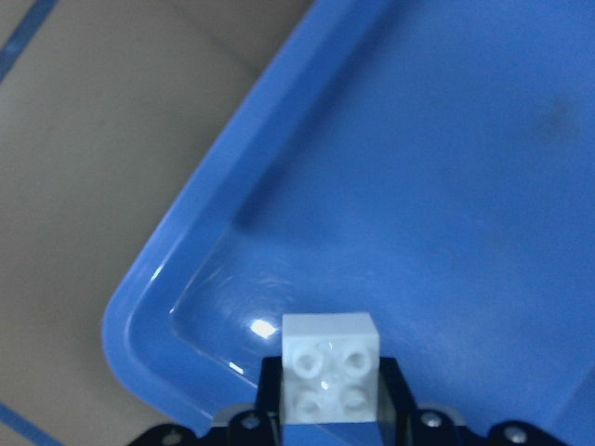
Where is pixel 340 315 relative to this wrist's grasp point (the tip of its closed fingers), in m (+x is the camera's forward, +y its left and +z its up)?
(0.001, -0.003, 0.023)

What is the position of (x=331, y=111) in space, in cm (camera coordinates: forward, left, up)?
(22.5, -1.6, 5.8)

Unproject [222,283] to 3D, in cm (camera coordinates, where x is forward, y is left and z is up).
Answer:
(23.5, 4.3, -3.4)

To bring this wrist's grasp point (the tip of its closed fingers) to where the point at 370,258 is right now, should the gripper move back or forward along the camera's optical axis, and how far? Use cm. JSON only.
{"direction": "forward", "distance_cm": 7.2}

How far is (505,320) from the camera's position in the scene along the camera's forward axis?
0.23 metres

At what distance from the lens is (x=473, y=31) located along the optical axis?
21.9 centimetres

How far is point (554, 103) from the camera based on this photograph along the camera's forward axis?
222 millimetres

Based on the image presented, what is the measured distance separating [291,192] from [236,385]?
0.11 metres

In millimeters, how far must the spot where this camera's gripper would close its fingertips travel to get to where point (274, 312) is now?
81

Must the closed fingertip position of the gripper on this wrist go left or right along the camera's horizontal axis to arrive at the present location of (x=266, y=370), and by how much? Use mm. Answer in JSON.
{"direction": "left", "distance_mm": 24}

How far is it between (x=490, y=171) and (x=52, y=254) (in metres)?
0.24

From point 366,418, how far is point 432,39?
18.2 cm

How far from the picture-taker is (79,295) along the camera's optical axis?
242mm

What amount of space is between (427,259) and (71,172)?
0.655ft

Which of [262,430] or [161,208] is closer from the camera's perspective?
[262,430]

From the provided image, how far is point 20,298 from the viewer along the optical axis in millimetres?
243

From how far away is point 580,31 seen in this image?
8.58 inches

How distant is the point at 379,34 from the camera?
0.722 ft

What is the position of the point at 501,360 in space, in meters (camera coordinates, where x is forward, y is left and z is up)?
(0.238, -0.111, -0.077)

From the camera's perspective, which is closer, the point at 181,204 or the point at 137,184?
the point at 181,204

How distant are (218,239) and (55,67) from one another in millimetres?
127

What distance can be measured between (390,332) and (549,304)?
8.8 centimetres

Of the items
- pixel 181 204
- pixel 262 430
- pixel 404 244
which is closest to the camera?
pixel 262 430

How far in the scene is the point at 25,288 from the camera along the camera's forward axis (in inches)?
9.52

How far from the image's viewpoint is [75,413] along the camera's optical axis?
24.9cm

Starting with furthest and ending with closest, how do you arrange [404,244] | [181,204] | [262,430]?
[404,244], [181,204], [262,430]

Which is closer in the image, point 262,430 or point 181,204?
point 262,430
